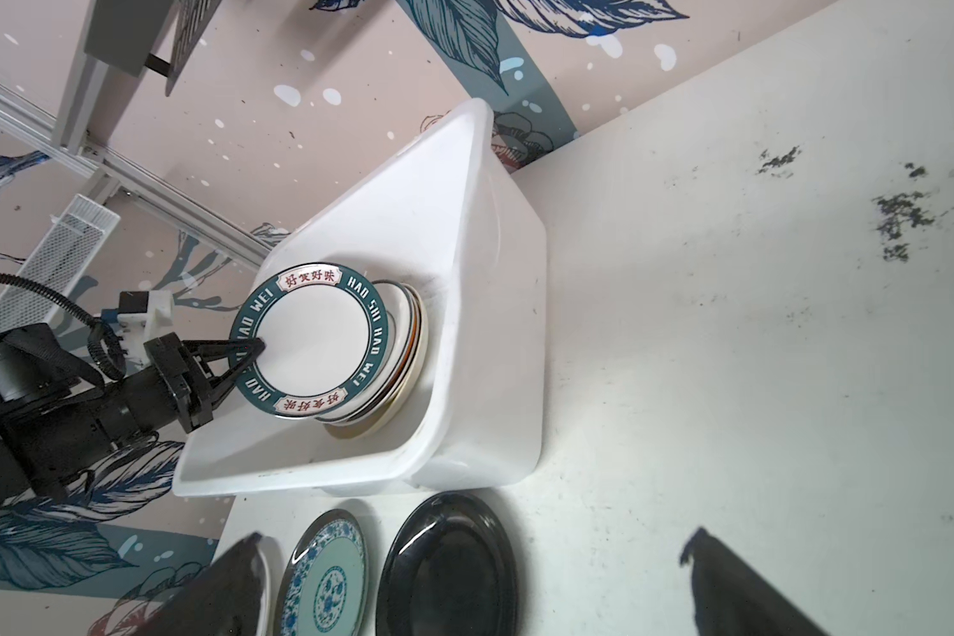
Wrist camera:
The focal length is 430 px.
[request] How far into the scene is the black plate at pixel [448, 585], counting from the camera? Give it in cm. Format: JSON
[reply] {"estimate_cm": 35.4}
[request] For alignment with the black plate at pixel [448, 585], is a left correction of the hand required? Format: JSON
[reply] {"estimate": true}
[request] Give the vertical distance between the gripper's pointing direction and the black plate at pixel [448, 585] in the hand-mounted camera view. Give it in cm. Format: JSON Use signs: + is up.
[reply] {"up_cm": -26.0}
